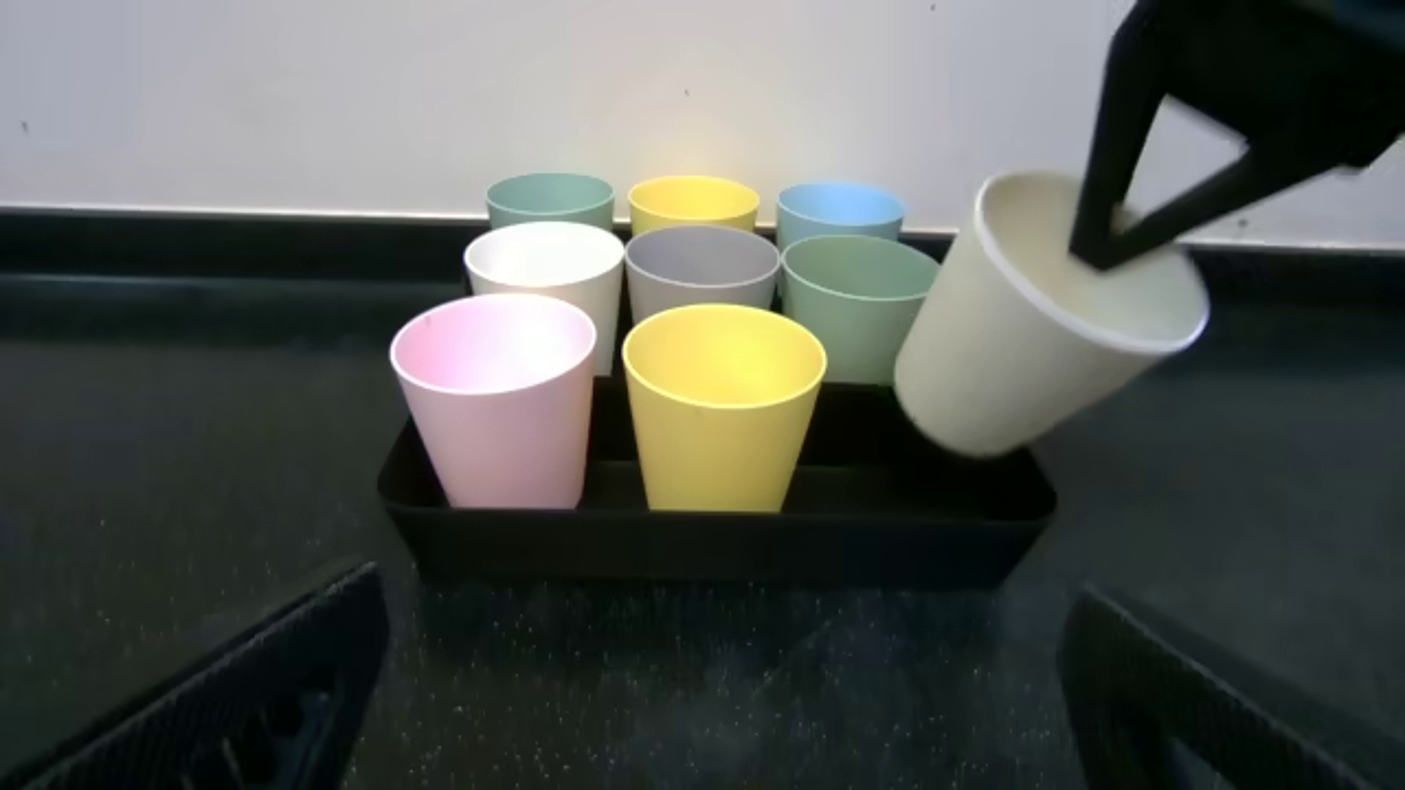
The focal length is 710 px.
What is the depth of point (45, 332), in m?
0.420
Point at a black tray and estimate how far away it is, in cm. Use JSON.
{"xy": [725, 538], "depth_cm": 26.4}
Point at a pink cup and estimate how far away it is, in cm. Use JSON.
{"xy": [495, 396], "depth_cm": 24.2}
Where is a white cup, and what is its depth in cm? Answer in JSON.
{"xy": [1050, 314], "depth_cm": 19.5}
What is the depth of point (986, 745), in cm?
22.9
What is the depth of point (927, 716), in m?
0.237
